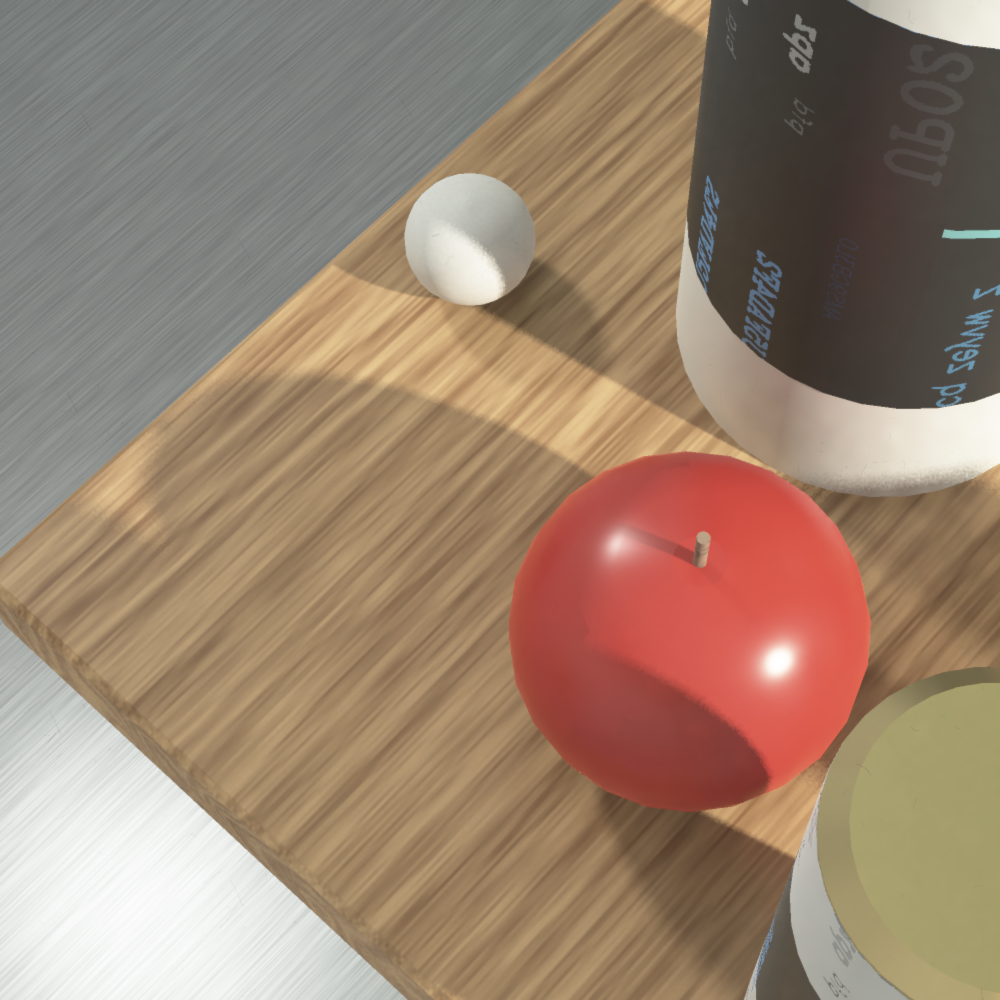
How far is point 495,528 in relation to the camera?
473 millimetres

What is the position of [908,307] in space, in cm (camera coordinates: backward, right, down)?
(-40.5, 7.6, -3.6)

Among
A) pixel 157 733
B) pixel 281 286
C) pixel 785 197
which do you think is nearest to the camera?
pixel 785 197

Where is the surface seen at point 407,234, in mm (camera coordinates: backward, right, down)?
(-484, -20, -59)

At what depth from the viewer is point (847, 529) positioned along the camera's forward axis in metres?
0.472

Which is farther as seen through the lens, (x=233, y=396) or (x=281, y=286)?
(x=281, y=286)

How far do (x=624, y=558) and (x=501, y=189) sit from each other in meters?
0.114

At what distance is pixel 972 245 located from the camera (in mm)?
385

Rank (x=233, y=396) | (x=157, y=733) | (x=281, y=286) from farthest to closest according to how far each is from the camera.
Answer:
(x=281, y=286) → (x=233, y=396) → (x=157, y=733)

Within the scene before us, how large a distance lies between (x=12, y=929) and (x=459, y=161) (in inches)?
38.86

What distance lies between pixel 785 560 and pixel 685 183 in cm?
14.0

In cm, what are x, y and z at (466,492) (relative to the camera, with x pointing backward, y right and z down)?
(-47.7, -0.7, -0.2)

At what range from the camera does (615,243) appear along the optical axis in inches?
19.88

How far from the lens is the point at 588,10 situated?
1.703 meters

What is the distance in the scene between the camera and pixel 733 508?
15.94 inches

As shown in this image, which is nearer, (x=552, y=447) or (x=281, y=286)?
(x=552, y=447)

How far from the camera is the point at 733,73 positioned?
387mm

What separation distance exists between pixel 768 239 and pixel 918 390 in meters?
0.048

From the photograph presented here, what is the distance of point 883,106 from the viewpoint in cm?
35.7

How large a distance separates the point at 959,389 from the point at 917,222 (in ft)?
0.203

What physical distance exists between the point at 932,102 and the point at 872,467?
126 mm

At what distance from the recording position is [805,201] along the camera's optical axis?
39.1 cm
